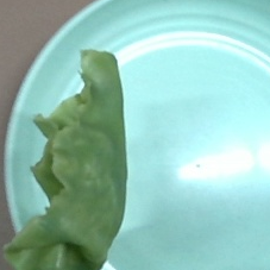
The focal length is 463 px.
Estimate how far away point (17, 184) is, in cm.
22.5
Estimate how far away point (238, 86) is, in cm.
26.0
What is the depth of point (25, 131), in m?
0.23
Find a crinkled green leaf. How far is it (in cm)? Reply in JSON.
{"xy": [75, 181], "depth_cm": 12.2}
